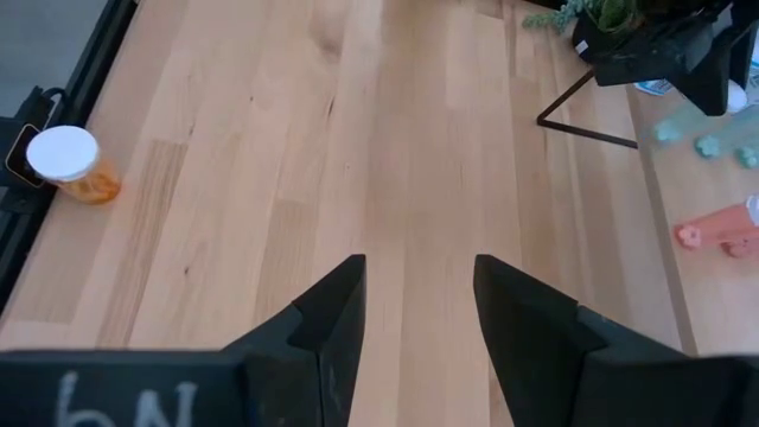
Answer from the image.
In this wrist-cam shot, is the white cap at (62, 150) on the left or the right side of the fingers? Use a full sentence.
With respect to the fingers, the white cap at (62, 150) is located on the left.

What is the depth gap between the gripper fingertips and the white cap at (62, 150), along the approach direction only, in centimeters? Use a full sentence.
Ignoring sideways offset, the white cap at (62, 150) is ahead of the fingertips along the tool axis by 19.9 centimeters.

